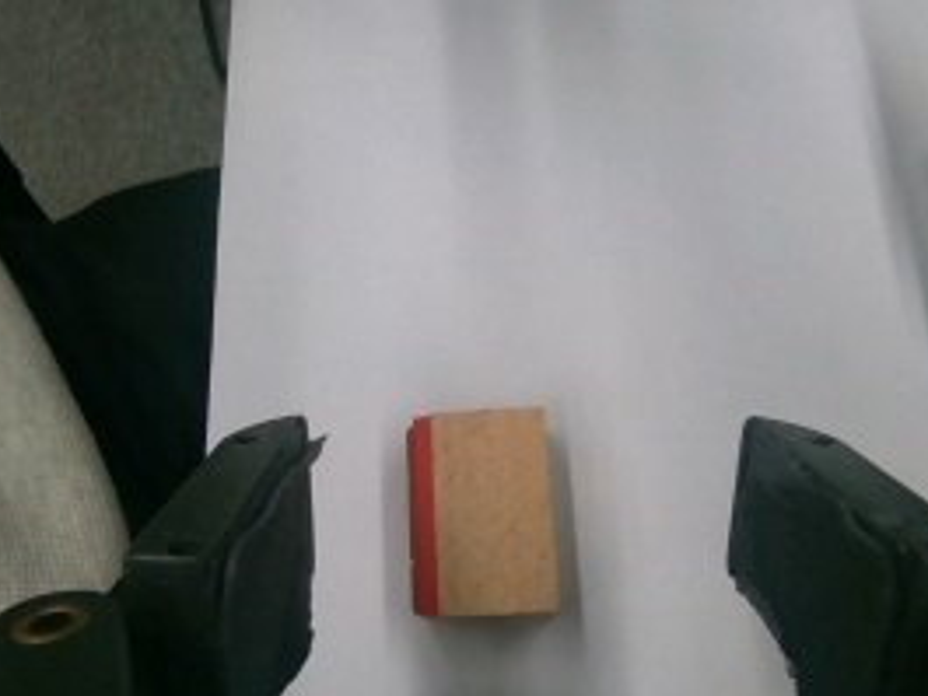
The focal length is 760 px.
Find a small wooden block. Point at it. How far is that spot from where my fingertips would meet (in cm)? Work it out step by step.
Where the fingertips would meet: at (521, 463), depth ≈ 11.2 cm
Small wooden block: at (485, 568), depth ≈ 12.7 cm
Forward = object depth - fingertip depth = 12.7 - 11.2 = 1.5 cm
Right of the fingertips ≈ -0.5 cm
Down from the fingertips ≈ 1.8 cm
Distance = √(forward² + right² + down²) = √(1.5² + (-0.5)² + 1.8²) = 2.4 cm
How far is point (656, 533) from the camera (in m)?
0.141
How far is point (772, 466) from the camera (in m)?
0.088
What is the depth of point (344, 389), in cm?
15.4
